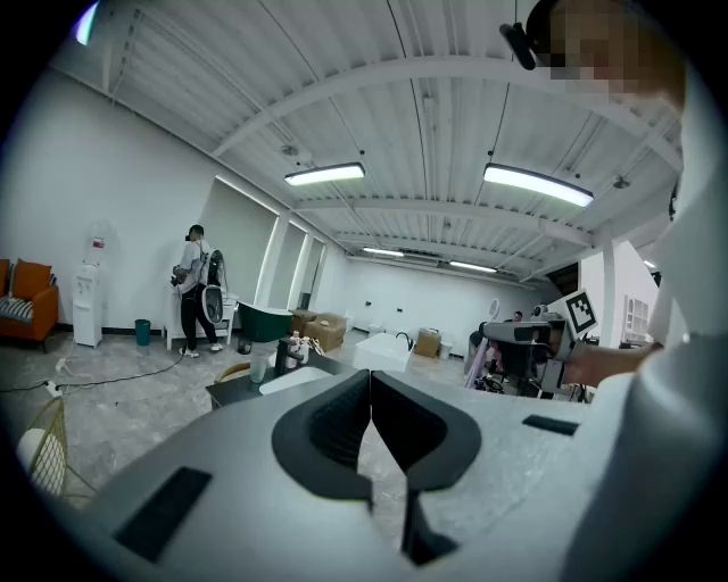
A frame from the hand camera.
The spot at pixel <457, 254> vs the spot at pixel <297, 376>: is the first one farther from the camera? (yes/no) yes
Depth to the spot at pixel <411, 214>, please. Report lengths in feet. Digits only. 9.6
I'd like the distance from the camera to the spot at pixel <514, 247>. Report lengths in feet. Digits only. 9.4
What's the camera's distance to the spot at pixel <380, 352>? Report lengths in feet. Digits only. 7.1
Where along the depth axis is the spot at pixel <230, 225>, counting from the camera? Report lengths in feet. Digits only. 7.7
